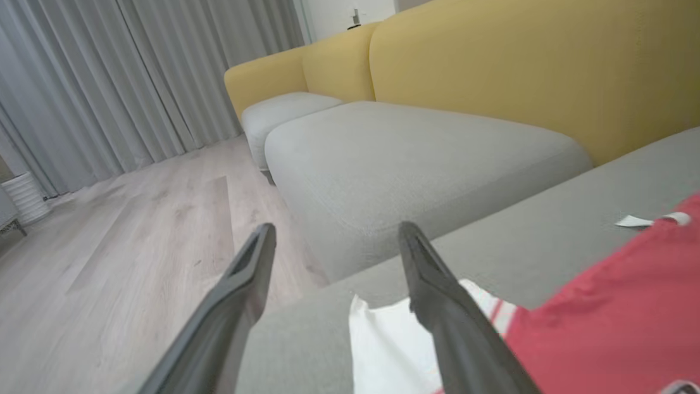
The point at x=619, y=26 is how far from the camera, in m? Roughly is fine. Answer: 0.57 meters
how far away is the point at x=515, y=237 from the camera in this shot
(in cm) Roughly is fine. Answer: 36 centimeters
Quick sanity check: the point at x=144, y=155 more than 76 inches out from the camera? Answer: yes
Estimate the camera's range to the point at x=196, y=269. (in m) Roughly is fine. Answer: 1.13 meters
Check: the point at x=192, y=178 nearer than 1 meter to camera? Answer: no
